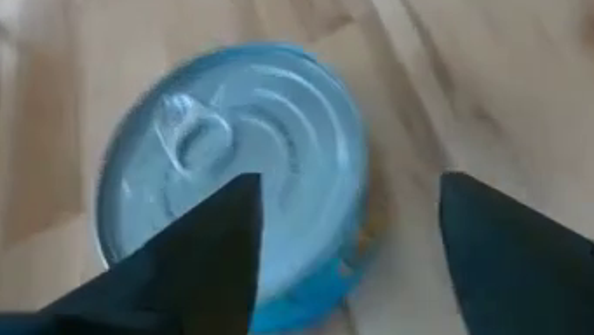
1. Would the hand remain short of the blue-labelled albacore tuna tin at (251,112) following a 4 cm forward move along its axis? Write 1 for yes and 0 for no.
1
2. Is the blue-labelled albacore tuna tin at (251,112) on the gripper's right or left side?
Easy: left.
